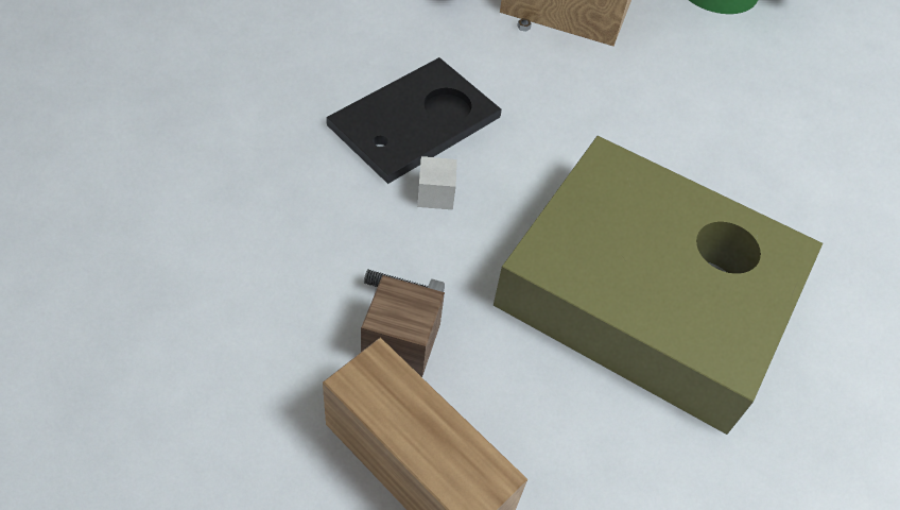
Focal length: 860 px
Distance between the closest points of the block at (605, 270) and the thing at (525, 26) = 15.6 centimetres
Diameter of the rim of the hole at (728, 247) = 4.0 centimetres
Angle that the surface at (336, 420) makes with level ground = 90 degrees
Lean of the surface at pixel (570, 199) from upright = 90 degrees
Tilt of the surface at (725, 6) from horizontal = 84 degrees
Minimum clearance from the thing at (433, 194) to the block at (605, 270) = 6.1 centimetres
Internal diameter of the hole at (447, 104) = 3.5 centimetres
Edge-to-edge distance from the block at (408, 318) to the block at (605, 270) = 3.7 centimetres
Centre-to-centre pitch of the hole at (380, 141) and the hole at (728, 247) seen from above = 24.0 centimetres
